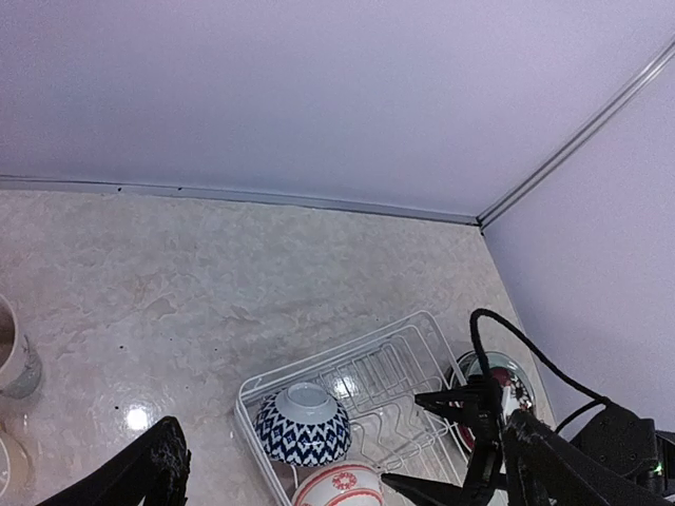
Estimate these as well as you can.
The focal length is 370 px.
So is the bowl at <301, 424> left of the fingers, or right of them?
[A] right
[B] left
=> [B]
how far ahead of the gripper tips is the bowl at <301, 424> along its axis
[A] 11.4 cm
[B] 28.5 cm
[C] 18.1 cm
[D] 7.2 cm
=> [C]
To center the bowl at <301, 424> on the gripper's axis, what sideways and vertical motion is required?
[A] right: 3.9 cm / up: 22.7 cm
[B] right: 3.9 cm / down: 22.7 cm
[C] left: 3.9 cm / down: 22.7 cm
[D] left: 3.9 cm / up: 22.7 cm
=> [C]
